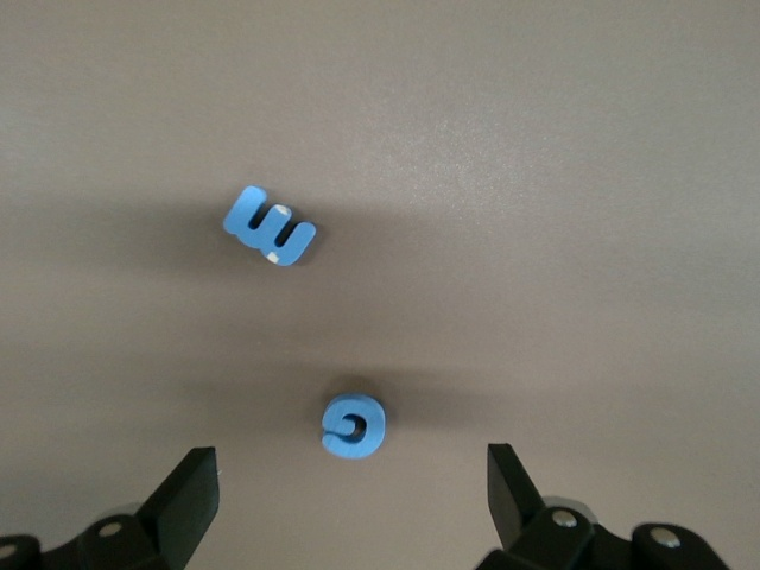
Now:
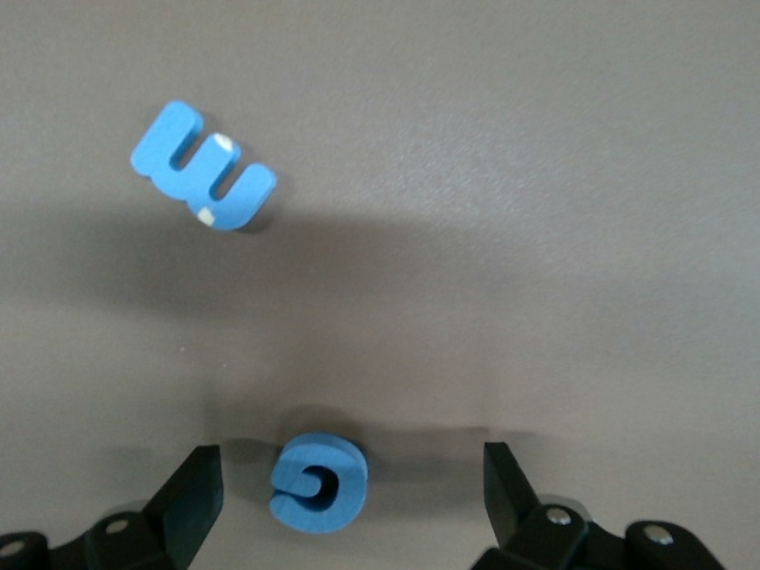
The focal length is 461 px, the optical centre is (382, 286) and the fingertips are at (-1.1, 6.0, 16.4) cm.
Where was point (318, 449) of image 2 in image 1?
[352, 403]
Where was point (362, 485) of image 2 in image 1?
[382, 425]
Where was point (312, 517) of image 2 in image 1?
[350, 447]
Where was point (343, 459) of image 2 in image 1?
[369, 409]
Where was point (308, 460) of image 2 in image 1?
[346, 410]
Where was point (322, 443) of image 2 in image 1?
[355, 399]
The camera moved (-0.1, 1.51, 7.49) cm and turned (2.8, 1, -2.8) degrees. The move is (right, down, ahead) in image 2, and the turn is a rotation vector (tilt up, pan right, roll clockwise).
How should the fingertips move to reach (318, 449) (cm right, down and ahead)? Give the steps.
Match in image 1: (352, 403)
Lens distortion: small
With the camera's turn undone = (352, 403) rotated by (-2.8, -1, 2.8) degrees = (337, 426)
Parallax in y = 426 - 449 = -23 px
Pixels from centre = 426 - 286 = 140 px
Depth = (focal length * move down - pixels from centre * move ahead) / parallax = (461 * 1.51 - 140 * 7.49) / (-23) = (696.11 - 1048.6) / (-23) = -352.49 / (-23) = 15.3 cm
Right of the camera = (x - centre x) * depth / focal length = (318 - 382) * 15.3 / 461 = -2.1 cm
Down from the camera = (y - centre y) * depth / focal length = (449 - 286) * 15.3 / 461 = 5.4 cm
From the fingertips = (right, down, depth) - fingertips = (-2.1, 5.4, 15.3) - (-1.1, 6.0, 16.4) = (-1.0, -0.6, -1.1) cm
Would closing now pinch that exact spot? yes
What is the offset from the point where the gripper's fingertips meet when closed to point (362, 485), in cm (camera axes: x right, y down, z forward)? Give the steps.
Match in image 1: (382, 425)
Lens distortion: small
With the camera's turn undone = (382, 425) rotated by (-2.8, -1, 2.8) degrees = (366, 450)
Parallax in y = 450 - 485 = -35 px
Pixels from centre = 450 - 286 = 164 px
Depth = (focal length * move down - pixels from centre * move ahead) / parallax = (461 * 1.51 - 164 * 7.49) / (-35) = (696.11 - 1228.36) / (-35) = -532.25 / (-35) = 15.2 cm
Right of the camera = (x - centre x) * depth / focal length = (362 - 382) * 15.2 / 461 = -0.7 cm
Down from the camera = (y - centre y) * depth / focal length = (485 - 286) * 15.2 / 461 = 6.6 cm
From the fingertips = (right, down, depth) - fingertips = (-0.7, 6.6, 15.2) - (-1.1, 6.0, 16.4) = (0.4, 0.6, -1.2) cm
Would closing now pinch that exact spot? yes
